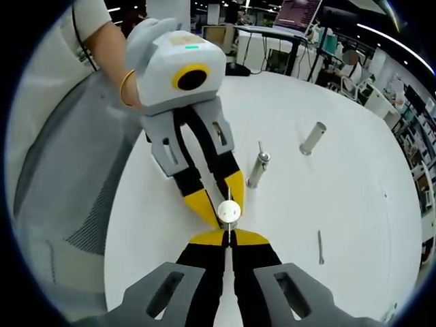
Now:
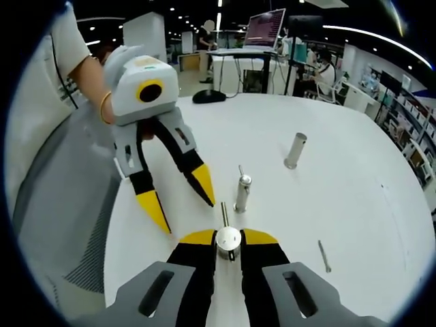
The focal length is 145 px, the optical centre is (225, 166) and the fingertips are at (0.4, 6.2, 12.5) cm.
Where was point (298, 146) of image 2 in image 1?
[317, 135]
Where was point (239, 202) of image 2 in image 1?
[252, 177]
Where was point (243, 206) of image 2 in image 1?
[256, 181]
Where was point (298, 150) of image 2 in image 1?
[315, 139]
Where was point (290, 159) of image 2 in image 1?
[306, 145]
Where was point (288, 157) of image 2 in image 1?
[305, 142]
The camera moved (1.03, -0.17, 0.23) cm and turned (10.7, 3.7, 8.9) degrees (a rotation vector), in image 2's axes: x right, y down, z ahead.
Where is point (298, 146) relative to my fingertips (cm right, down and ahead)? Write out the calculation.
Same point in image 1: (317, 135)
Lens distortion: too large to triangulate
Depth by eye ≈ 20.5 cm
Right of the camera ≈ 11.6 cm
Down from the camera ≈ -3.2 cm
Offset = (right, down, depth) − fingertips = (11.6, -3.2, 20.5) − (0.4, 6.2, 12.5) = (11.2, -9.4, 8.0) cm
Is that point where the fingertips would close? no
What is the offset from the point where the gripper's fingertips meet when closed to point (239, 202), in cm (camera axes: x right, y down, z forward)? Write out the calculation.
Same point in image 1: (252, 177)
Lens distortion: small
With the camera's turn undone = (252, 177) rotated by (-10.7, -3.7, -8.9) degrees = (247, 201)
Shift in x = 247 − 239 = 8 px, too small to triangulate
Depth by eye ≈ 17.0 cm
Right of the camera ≈ 1.7 cm
Down from the camera ≈ 4.4 cm
Offset = (right, down, depth) − fingertips = (1.7, 4.4, 17.0) − (0.4, 6.2, 12.5) = (1.3, -1.8, 4.5) cm
Is that point where the fingertips would close? no
